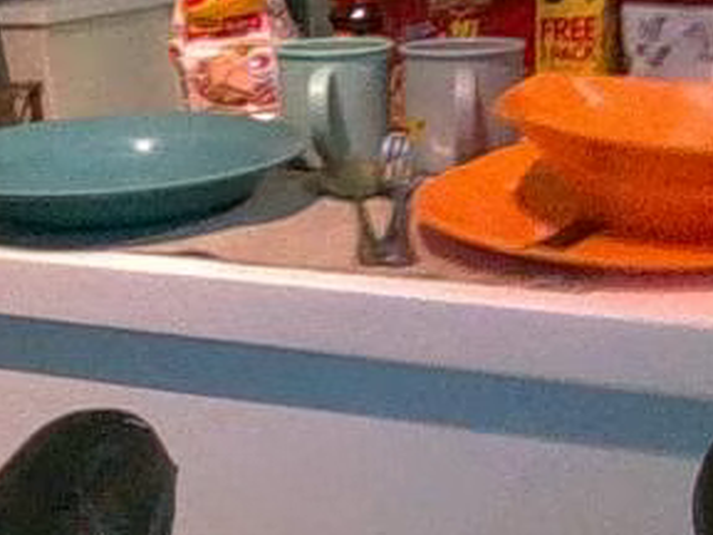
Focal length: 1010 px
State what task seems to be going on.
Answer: Handling or arranging tableware
Does the spot at (x=612, y=239) sit beyond the 0.7 m mark from the camera?
Answer: no
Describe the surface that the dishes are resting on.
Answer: A light-coloured counter or tabletop
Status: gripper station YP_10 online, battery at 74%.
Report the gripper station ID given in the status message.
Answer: The gripper station ID is YP_10.
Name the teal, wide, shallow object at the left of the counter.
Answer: It is a shallow dish or plate.
